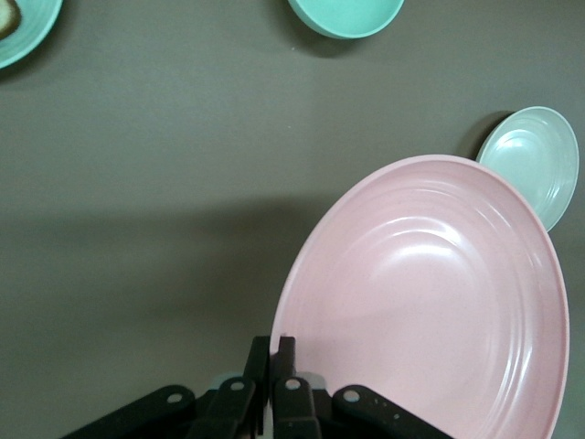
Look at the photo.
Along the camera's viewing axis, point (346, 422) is 104 millimetres out.
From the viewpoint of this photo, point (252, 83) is 373 millimetres away.
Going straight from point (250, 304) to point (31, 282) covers 224 millimetres.
